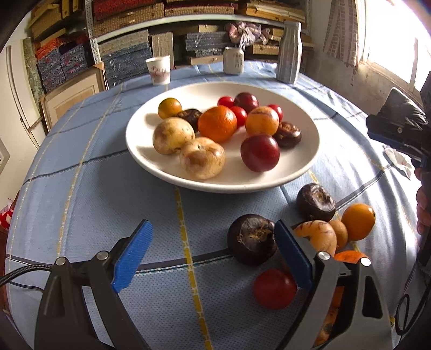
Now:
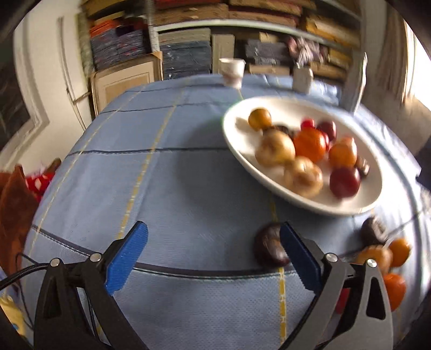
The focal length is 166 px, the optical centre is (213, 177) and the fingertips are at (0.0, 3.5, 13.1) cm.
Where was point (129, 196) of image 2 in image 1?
[63, 209]
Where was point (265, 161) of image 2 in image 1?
[160, 150]
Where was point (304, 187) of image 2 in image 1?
[198, 168]
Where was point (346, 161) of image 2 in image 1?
[263, 130]
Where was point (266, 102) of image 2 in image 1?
[181, 91]
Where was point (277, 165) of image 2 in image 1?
[177, 151]
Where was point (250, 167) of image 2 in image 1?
[140, 160]
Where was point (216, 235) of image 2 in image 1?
[125, 232]
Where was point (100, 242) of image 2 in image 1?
[48, 255]
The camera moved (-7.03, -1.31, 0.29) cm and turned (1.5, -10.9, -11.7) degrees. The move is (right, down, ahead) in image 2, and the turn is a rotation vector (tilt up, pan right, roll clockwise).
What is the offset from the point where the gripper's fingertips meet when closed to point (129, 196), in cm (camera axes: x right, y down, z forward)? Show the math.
Same point in image 1: (63, 209)
Lens distortion: too large to triangulate
Estimated depth ≈ 18.1 cm
Right of the camera ≈ -10.1 cm
Down from the camera ≈ 2.3 cm
Offset = (right, down, depth) − fingertips = (-10.1, 2.3, 18.1) − (0.0, 3.5, 13.1) = (-10.1, -1.2, 5.0) cm
Between the fingers? no
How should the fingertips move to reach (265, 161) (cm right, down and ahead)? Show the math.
Same point in image 1: (160, 150)
Lens distortion: too large to triangulate
Estimated depth ≈ 16.9 cm
Right of the camera ≈ 5.6 cm
Down from the camera ≈ -1.7 cm
Offset = (right, down, depth) − fingertips = (5.6, -1.7, 16.9) − (0.0, 3.5, 13.1) = (5.6, -5.2, 3.8) cm
Between the fingers? no
